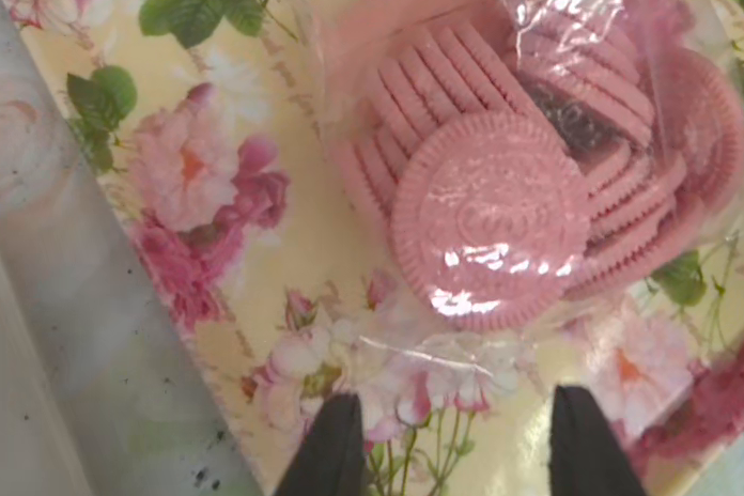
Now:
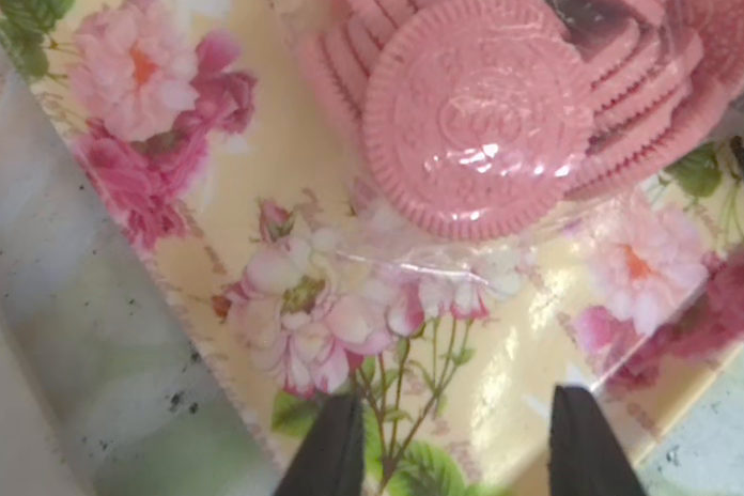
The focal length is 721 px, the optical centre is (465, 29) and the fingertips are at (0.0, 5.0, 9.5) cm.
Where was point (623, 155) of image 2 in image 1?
[616, 259]
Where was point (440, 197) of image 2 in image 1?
[456, 289]
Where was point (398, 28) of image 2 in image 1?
[424, 139]
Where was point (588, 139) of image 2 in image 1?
[585, 242]
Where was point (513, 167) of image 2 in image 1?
[520, 265]
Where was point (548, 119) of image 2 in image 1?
[551, 223]
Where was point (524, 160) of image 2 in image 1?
[530, 260]
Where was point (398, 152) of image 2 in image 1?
[421, 247]
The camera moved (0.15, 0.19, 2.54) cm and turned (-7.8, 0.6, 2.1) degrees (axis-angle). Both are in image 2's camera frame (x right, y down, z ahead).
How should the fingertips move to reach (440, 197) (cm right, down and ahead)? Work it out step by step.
Match in image 1: (456, 289)
Lens distortion: small, but non-square pixels can throw off triangulation
Estimated depth: about 13.2 cm
Right of the camera: about -0.5 cm
Down from the camera: about 2.9 cm
Offset = (right, down, depth) - fingertips = (-0.5, 2.9, 13.2) - (0.0, 5.0, 9.5) = (-0.5, -2.1, 3.7) cm
If I closed now, would that point be between the fingertips? no
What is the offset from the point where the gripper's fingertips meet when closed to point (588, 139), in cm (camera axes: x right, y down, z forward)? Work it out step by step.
Match in image 1: (585, 242)
Lens distortion: small
With the camera's turn undone = (585, 242) rotated by (7.8, -0.6, -2.1) degrees = (580, 134)
Shift in x = 580 - 588 = -8 px, too small to triangulate
Estimated depth: about 14.1 cm
Right of the camera: about 2.4 cm
Down from the camera: about 2.0 cm
Offset = (right, down, depth) - fingertips = (2.4, 2.0, 14.1) - (0.0, 5.0, 9.5) = (2.4, -3.0, 4.6) cm
If I closed now, would that point be between the fingertips? no
